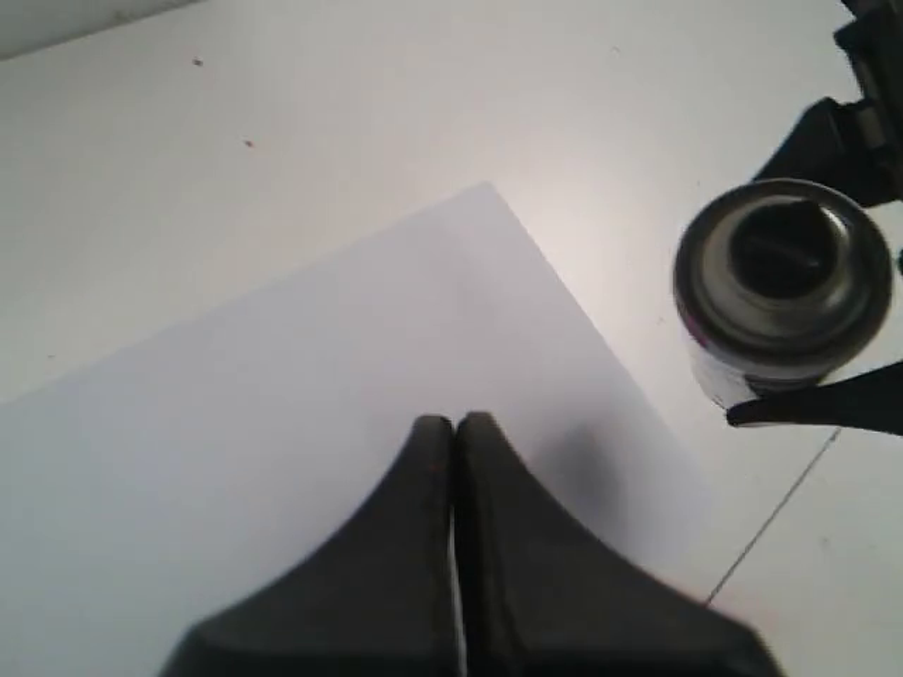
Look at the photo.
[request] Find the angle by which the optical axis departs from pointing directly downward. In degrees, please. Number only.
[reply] 28
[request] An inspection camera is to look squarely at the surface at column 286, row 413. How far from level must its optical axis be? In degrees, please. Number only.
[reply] 90
